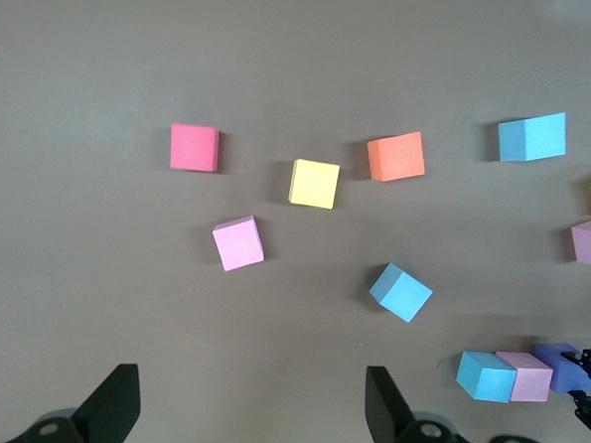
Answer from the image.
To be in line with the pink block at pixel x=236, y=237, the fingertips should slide 0.05 meters to the left.
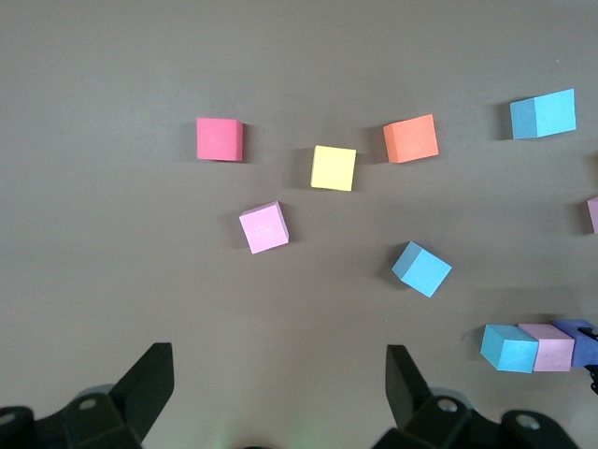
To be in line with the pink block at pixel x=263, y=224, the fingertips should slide 0.05 meters to the left.
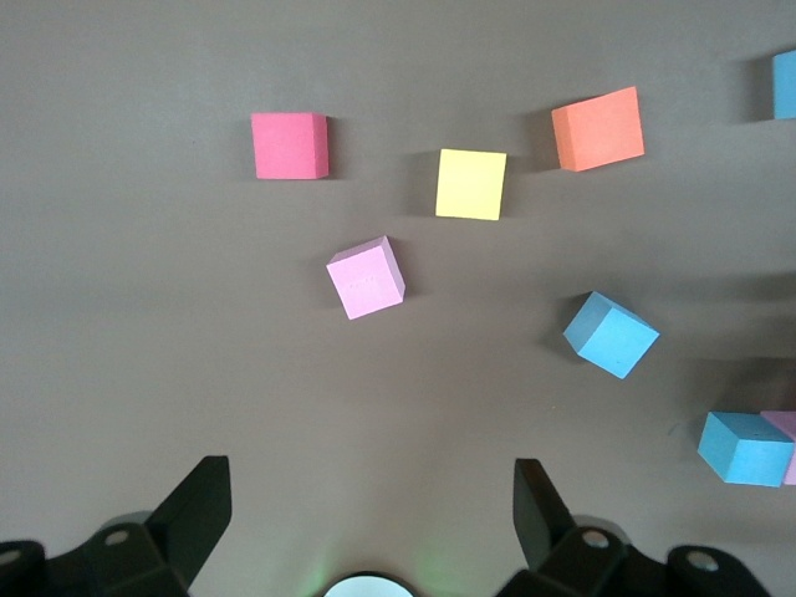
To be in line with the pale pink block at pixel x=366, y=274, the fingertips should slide 0.03 meters to the left.
